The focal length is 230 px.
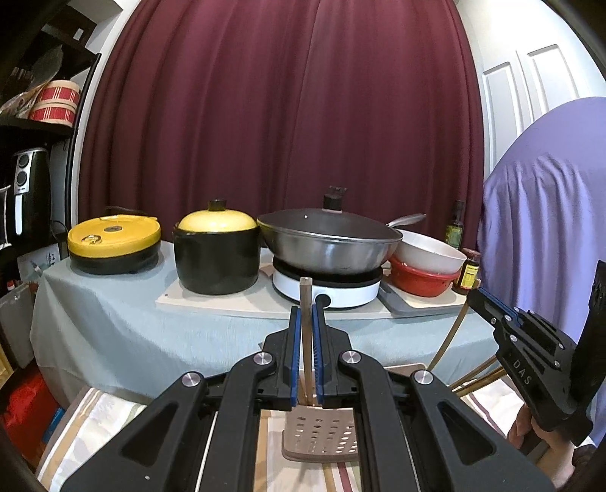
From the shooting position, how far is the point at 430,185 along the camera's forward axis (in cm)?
86.5

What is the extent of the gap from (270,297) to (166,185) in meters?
0.616

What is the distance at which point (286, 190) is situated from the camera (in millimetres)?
813

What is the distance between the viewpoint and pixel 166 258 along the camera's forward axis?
613 mm

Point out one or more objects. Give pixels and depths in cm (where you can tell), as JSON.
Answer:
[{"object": "yellow lid", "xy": [216, 222], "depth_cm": 45.7}, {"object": "wooden chopstick", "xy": [305, 299]}, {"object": "lidded steel wok", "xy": [330, 246], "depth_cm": 39.8}, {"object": "perforated utensil holder", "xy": [322, 439], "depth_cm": 22.0}]

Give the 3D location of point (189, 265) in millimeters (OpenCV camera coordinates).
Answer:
(-250, 22, 456)

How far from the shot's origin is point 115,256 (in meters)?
0.398

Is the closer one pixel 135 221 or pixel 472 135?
pixel 135 221

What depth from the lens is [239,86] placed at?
0.675 metres

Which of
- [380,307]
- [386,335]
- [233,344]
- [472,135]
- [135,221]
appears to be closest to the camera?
[233,344]

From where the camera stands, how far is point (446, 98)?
27.22 inches

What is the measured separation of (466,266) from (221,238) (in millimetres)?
638

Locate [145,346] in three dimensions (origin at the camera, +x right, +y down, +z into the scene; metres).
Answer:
(-0.305, 0.175, 0.339)

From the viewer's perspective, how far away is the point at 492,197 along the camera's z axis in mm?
681

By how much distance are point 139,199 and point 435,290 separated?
1.081 meters

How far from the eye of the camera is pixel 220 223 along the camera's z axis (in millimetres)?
457

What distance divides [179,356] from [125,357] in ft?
0.528

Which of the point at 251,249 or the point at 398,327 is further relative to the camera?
the point at 251,249
